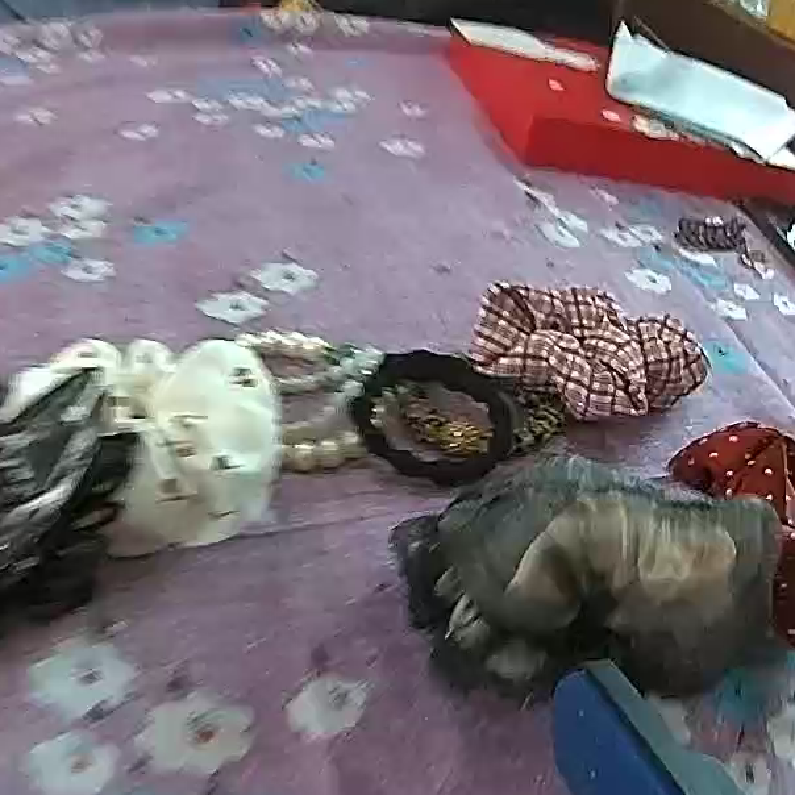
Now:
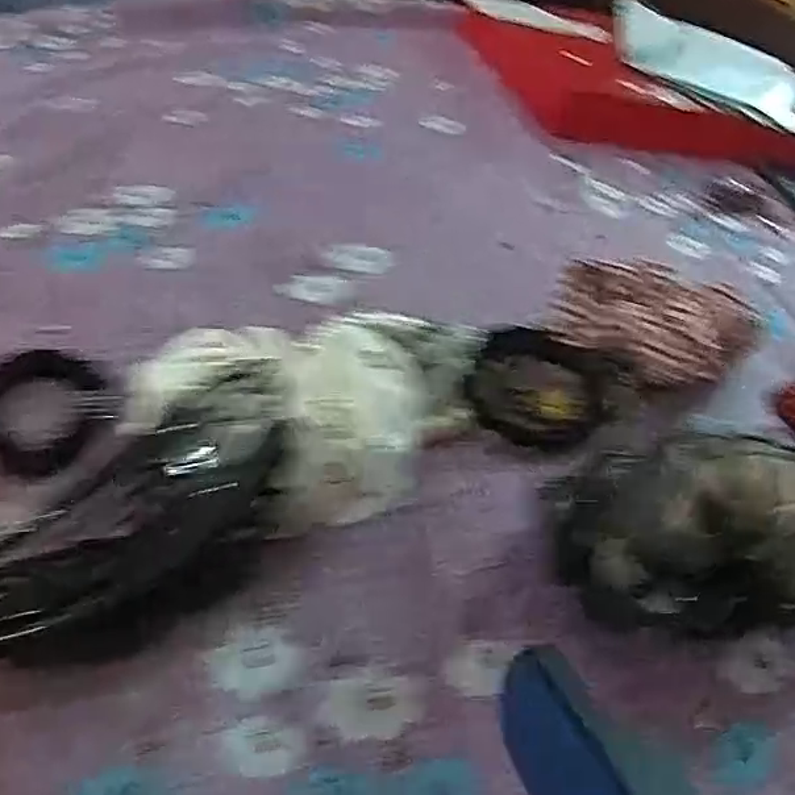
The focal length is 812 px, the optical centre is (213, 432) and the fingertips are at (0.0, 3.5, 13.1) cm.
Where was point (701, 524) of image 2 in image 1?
[553, 583]
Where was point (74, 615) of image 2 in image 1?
out of view
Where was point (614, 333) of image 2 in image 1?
[532, 363]
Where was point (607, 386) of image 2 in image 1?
[522, 418]
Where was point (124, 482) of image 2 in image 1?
out of view
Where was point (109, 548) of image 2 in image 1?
out of view
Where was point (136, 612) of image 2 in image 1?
out of view
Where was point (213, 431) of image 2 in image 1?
[54, 439]
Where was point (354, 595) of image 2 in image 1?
[202, 620]
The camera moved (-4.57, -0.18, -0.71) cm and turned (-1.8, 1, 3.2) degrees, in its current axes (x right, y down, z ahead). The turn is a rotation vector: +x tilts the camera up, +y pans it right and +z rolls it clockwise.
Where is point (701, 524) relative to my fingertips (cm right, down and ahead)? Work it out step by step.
Match in image 1: (553, 583)
Lens distortion: too large to triangulate
Depth by eye ~ 17.3 cm
Right of the camera ~ 12.0 cm
Down from the camera ~ 2.3 cm
Offset = (right, down, depth) - fingertips = (12.0, 2.3, 17.3) - (0.0, 3.5, 13.1) = (12.0, -1.2, 4.2) cm
Between the fingers? no
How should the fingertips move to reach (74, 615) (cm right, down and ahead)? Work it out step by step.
Match in image 1: out of view, so can't triangulate
Depth by eye ~ 19.9 cm
Right of the camera = (x - centre x) * depth / focal length = (74 - 213) * 19.9 / 812 = -3.4 cm
Down from the camera = (y - centre y) * depth / focal length = (615 - 432) * 19.9 / 812 = 4.5 cm
Offset = (right, down, depth) - fingertips = (-3.4, 4.5, 19.9) - (0.0, 3.5, 13.1) = (-3.4, 1.0, 6.8) cm
Between the fingers? no
